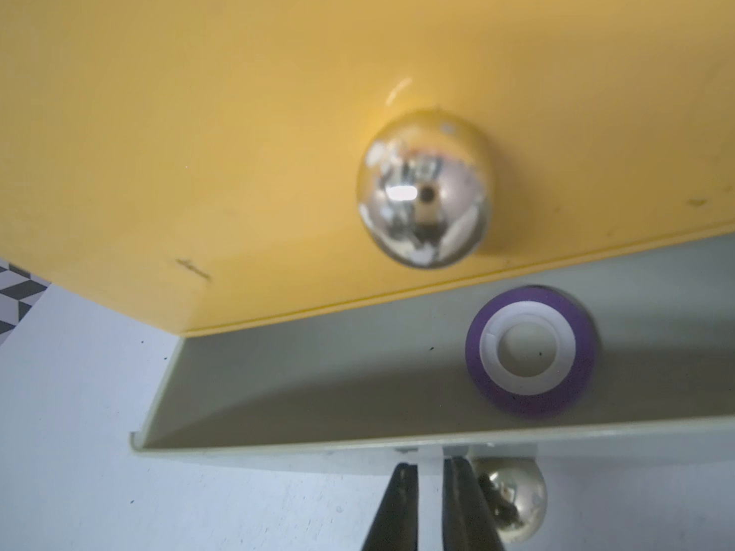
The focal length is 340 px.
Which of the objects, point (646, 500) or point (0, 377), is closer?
point (646, 500)

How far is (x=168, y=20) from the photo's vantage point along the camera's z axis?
52 millimetres

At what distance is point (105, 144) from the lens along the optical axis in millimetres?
72

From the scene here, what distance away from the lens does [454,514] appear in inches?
2.66

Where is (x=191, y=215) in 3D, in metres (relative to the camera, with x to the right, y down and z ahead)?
(-0.040, -0.013, 0.082)

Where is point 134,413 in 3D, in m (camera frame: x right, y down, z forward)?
(-0.162, 0.090, 0.253)

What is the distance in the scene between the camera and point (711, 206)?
5.8 cm

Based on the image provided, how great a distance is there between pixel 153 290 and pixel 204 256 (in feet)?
0.092

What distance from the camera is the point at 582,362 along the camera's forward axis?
13.1 centimetres

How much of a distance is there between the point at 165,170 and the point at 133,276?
0.145 feet

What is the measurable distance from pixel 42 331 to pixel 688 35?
50.6 centimetres

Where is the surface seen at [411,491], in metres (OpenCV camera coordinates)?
(0.010, 0.046, 0.076)

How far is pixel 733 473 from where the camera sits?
11.0 centimetres

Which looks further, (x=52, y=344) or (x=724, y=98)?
(x=52, y=344)

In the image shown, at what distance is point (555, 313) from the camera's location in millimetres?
141

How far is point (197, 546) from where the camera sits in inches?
7.24

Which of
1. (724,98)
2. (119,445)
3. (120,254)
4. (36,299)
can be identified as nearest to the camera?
(724,98)

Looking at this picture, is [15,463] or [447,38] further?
[15,463]

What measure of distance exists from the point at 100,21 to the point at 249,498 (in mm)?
195

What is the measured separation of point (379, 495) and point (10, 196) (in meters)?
0.158

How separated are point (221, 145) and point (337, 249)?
31 mm

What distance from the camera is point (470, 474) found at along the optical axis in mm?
79

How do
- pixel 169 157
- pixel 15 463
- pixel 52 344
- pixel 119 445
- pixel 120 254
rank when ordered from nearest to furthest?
pixel 169 157
pixel 120 254
pixel 119 445
pixel 15 463
pixel 52 344
